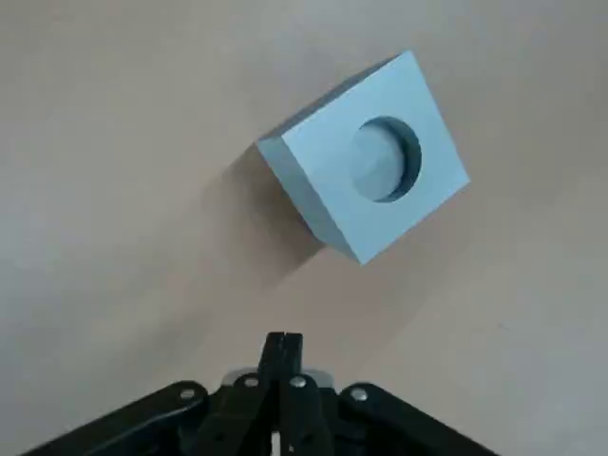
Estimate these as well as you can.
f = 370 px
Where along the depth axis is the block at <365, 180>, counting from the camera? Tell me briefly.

About 22.9 centimetres.

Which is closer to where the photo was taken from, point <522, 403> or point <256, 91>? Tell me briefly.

Point <256, 91>, it seems.

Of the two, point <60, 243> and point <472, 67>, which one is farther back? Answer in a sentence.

Point <472, 67> is further.

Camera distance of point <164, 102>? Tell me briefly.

Roughly 24.8 centimetres from the viewpoint.

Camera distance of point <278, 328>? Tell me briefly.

About 30.6 centimetres from the camera.

